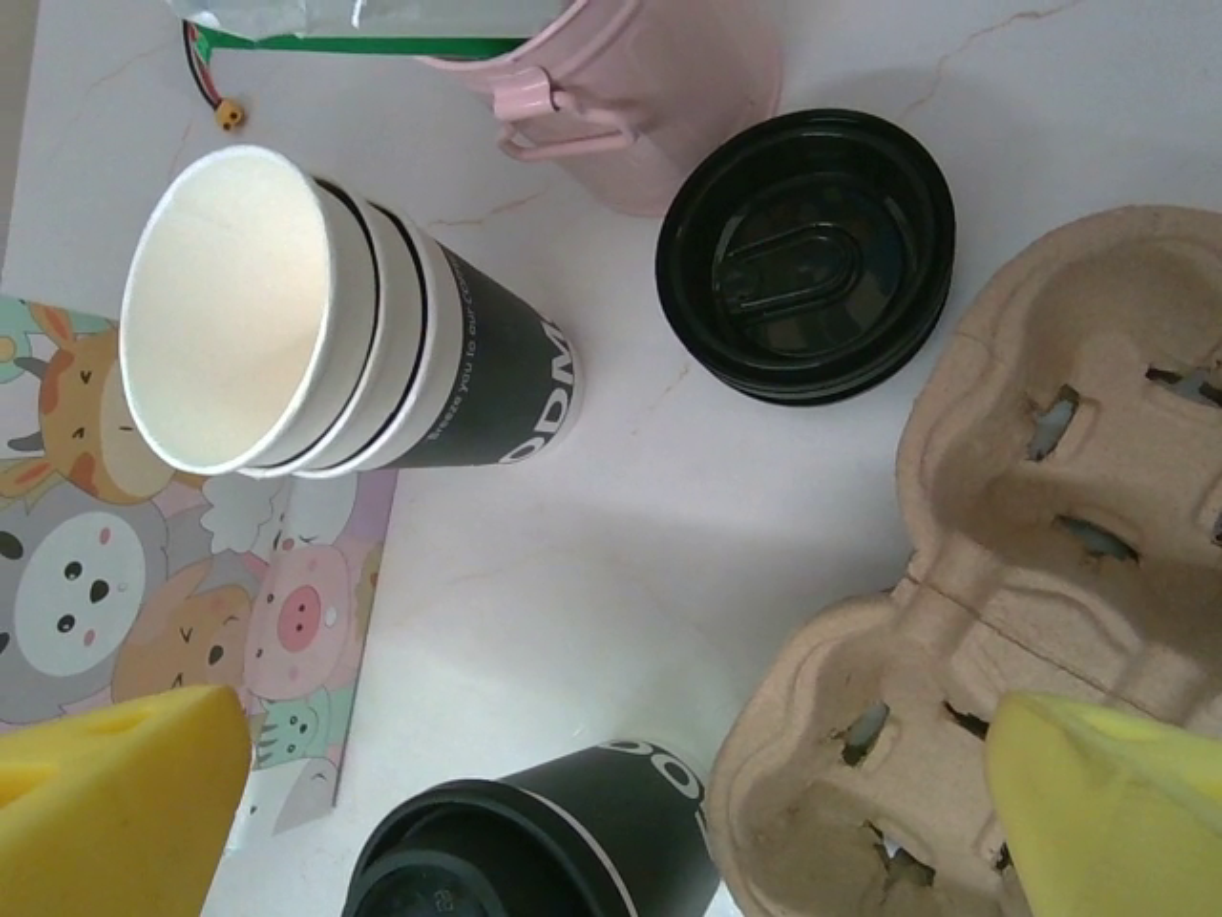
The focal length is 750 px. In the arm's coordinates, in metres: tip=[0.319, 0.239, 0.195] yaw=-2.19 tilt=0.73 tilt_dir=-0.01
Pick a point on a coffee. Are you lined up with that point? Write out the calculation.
Coffee: at (545, 841)
Spot straight below the gripper: (822, 627)
Error right in the image: about -0.056 m
Error up in the image: about -0.049 m
Image right, in the arm's axes = (cos(yaw), sin(yaw)) = (cos(-2.19), sin(-2.19)) = (-0.580, -0.814)
Image up, in the arm's axes = (-sin(yaw), cos(yaw)) = (0.814, -0.580)
Move = error right * image right + error up * image up = -0.056 * (-0.580, -0.814) + (-0.049) * (0.814, -0.580) = (-0.007, 0.074) m
New position = tip + move = (0.319, 0.239) + (-0.007, 0.074) = (0.312, 0.313) m
Length of the move = sqrt((-0.007)^2 + 0.074^2) = 0.074 m
Lined up (within 0.02 m)? 0.074 >= 0.02, so no
